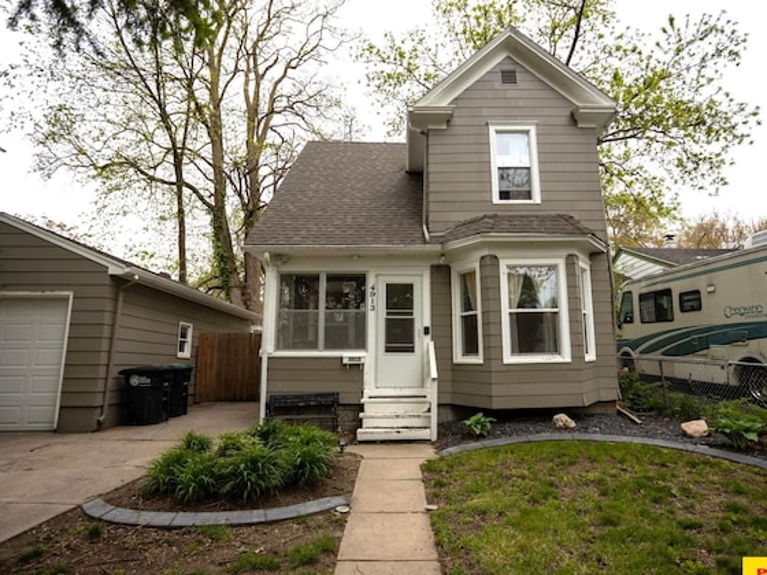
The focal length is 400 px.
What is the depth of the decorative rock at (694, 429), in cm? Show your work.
Endpoints: (681, 431), (708, 427)
Actual span ≈ 38.1 cm
Apparent span = √((708 − 681)² + (431 − 427)²) = 27 px
Depth = focal length × actual span / apparent span = 400 × 38.1 / 27 = 564.4 cm
